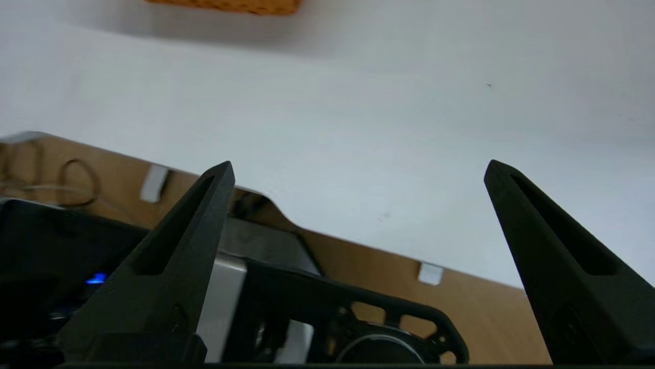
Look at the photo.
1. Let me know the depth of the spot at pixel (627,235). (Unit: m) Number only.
0.310
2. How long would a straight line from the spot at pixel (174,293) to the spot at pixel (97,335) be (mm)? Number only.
17
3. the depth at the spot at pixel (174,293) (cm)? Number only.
7.7
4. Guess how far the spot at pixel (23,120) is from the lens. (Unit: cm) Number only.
41.5
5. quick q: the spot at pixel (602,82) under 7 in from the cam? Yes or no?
No
